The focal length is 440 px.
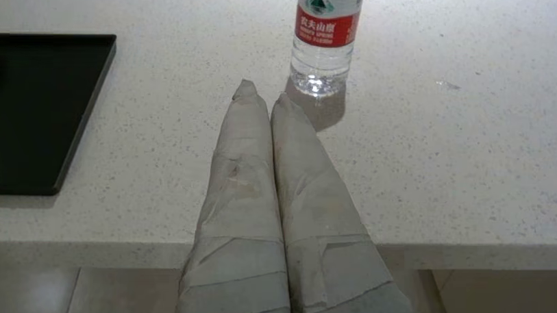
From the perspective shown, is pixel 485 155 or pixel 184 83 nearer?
pixel 485 155

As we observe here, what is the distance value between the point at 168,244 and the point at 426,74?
0.350m

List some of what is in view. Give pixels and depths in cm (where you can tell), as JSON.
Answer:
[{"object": "clear bottle", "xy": [331, 11]}, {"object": "flat black tray", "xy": [16, 129], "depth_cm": 40.3}]

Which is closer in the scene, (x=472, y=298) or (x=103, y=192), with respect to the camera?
(x=103, y=192)

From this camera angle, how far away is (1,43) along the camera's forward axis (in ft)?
1.634

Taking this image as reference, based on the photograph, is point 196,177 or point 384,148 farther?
point 384,148

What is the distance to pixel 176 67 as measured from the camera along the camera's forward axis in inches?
19.55

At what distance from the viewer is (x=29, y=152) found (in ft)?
1.258

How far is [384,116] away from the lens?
0.456 m

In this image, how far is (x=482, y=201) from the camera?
1.283ft

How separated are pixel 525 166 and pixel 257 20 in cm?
35.3

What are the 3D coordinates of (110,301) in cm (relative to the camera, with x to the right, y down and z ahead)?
(-44.6, 38.3, 112.2)

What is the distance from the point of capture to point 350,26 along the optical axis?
1.389 ft

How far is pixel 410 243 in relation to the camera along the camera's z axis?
35.5 centimetres

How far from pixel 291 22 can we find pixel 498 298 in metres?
0.759

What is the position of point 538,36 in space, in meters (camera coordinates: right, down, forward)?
(0.329, -0.154, 0.591)

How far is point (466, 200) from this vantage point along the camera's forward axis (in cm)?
38.9

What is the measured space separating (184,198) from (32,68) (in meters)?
0.264
